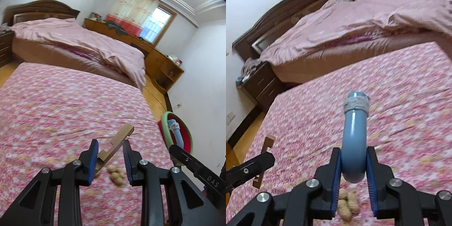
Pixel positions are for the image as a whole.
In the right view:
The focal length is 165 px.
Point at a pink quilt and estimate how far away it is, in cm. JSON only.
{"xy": [378, 15], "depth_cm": 85.3}
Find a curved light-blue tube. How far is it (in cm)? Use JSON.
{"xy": [354, 136], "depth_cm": 11.1}
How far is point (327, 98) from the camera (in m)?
0.408
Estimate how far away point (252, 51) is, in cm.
176.4
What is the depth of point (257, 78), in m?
1.606
